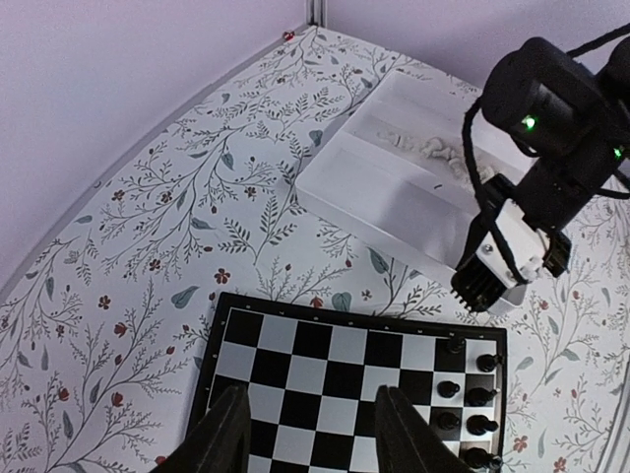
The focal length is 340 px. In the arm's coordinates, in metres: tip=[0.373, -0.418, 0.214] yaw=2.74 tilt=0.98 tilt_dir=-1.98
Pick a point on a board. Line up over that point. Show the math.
Board: pixel (311, 367)
Spot straight below the gripper: (313, 408)
Offset right in the image ≈ -0.001 m
Offset up in the image ≈ 0.036 m
Image right, in the arm's axes = (cos(yaw), sin(yaw)) = (cos(2.74), sin(2.74)) = (-0.920, 0.391)
Image up, in the arm's axes = (-sin(yaw), cos(yaw)) = (-0.391, -0.920)
Move = offset right × image right + offset up × image up = -0.001 × (-0.920, 0.391) + 0.036 × (-0.391, -0.920) = (-0.013, -0.034) m
Goal = tip + move = (0.373, -0.418) + (-0.013, -0.034) = (0.360, -0.452) m
Length of the move = √((-0.013)² + (-0.034)²) = 0.036 m
Already lined up (within 0.02 m)? 0.036 ≥ 0.02, so no
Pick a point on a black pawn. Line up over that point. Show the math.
Black pawn: pixel (477, 424)
Spot straight below the gripper: (313, 408)
Offset right in the image ≈ 0.144 m
Offset up in the image ≈ -0.028 m
Image right, in the arm's axes = (cos(yaw), sin(yaw)) = (cos(2.74), sin(2.74)) = (-0.920, 0.391)
Image up, in the arm's axes = (-sin(yaw), cos(yaw)) = (-0.391, -0.920)
Move = offset right × image right + offset up × image up = 0.144 × (-0.920, 0.391) + (-0.028) × (-0.391, -0.920) = (-0.122, 0.082) m
Goal = tip + move = (0.373, -0.418) + (-0.122, 0.082) = (0.251, -0.336) m
Length of the move = √((-0.122)² + 0.082²) = 0.147 m
Already lined up (within 0.02 m)? 0.147 ≥ 0.02, so no
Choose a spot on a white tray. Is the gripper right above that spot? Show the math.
White tray: pixel (399, 199)
Spot straight below the gripper: (313, 408)
Offset right in the image ≈ 0.100 m
Offset up in the image ≈ 0.221 m
Image right, in the arm's axes = (cos(yaw), sin(yaw)) = (cos(2.74), sin(2.74)) = (-0.920, 0.391)
Image up, in the arm's axes = (-sin(yaw), cos(yaw)) = (-0.391, -0.920)
Move = offset right × image right + offset up × image up = 0.100 × (-0.920, 0.391) + 0.221 × (-0.391, -0.920) = (-0.178, -0.164) m
Goal = tip + move = (0.373, -0.418) + (-0.178, -0.164) = (0.195, -0.582) m
Length of the move = √((-0.178)² + (-0.164)²) = 0.242 m
Lined up (within 0.02 m)? 0.242 ≥ 0.02, so no
